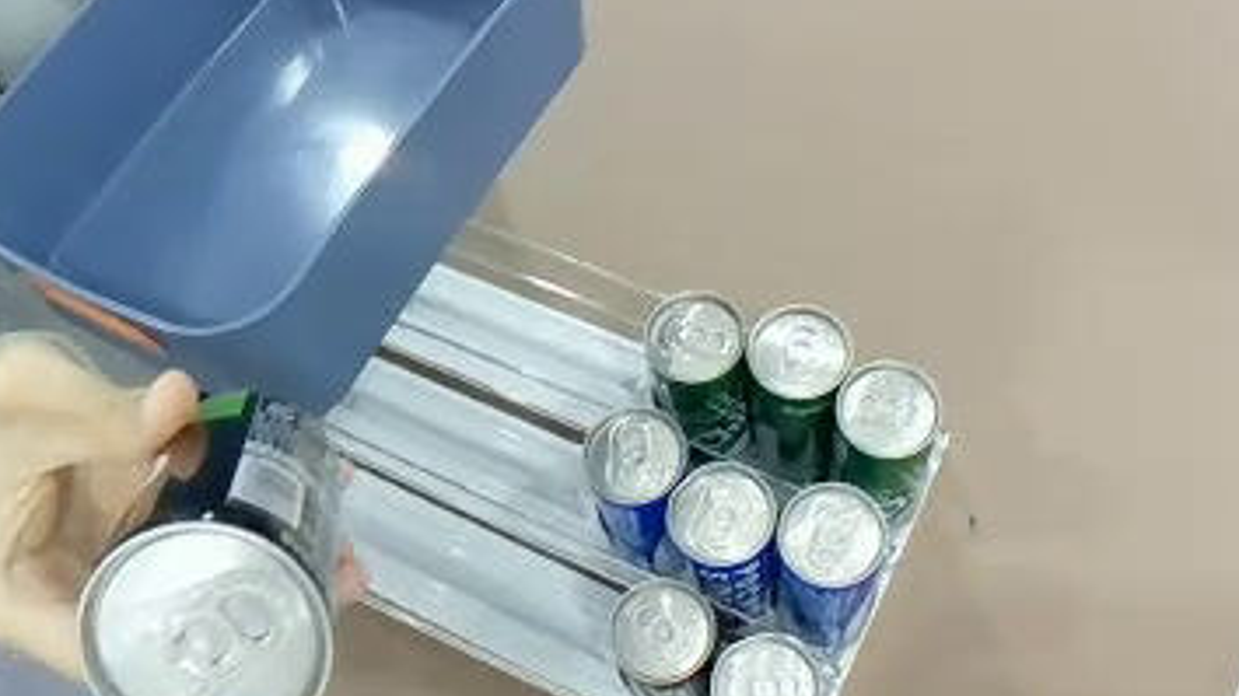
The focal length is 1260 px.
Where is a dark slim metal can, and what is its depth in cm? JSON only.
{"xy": [698, 379], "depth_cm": 62.3}
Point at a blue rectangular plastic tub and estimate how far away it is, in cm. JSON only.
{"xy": [239, 159], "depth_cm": 59.2}
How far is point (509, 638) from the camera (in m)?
0.727
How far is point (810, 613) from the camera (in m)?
0.636
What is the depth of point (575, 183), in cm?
83.5
